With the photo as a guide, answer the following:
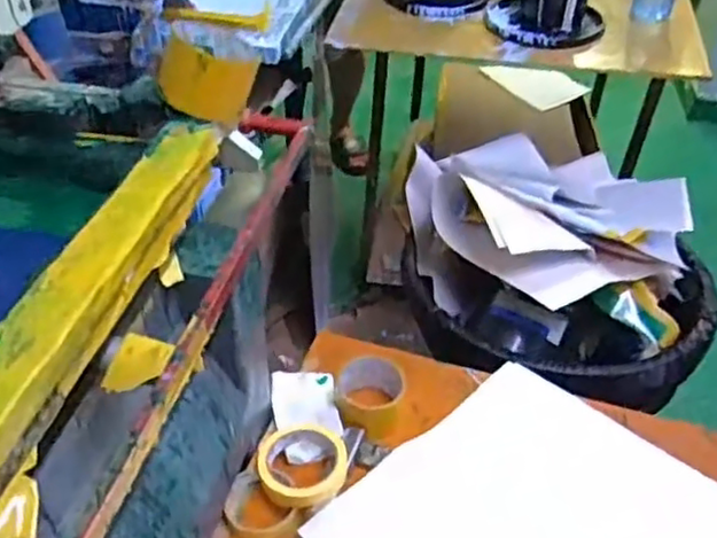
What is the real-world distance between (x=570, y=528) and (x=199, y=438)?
40.8 cm

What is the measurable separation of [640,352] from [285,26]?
0.83m

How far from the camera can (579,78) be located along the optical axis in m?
2.42

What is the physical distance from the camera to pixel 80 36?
119.0 cm

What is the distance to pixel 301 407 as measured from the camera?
912 mm

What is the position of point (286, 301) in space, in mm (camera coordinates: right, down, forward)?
(-186, 85, 1871)

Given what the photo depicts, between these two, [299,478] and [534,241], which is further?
[534,241]

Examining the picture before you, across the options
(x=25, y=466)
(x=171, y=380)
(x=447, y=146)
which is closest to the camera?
(x=25, y=466)

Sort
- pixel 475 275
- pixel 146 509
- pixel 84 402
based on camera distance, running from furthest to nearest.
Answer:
pixel 475 275 → pixel 146 509 → pixel 84 402

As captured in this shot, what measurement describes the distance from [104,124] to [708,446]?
79.9 centimetres

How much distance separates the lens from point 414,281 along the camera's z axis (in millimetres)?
1268

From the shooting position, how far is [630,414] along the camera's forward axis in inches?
37.48

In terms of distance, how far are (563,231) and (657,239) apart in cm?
29.3

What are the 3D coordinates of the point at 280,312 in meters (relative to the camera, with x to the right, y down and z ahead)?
(-0.200, 0.114, 1.865)

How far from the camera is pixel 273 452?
0.83m

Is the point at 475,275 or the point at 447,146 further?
the point at 447,146

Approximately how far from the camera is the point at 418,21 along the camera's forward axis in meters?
1.45

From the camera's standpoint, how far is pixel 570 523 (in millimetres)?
793

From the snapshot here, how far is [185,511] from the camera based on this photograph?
683mm

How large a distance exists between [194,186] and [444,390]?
473 millimetres

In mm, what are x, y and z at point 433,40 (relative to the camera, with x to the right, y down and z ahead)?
(139, -428, 1420)

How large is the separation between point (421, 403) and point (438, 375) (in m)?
0.05

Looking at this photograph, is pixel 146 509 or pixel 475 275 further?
pixel 475 275
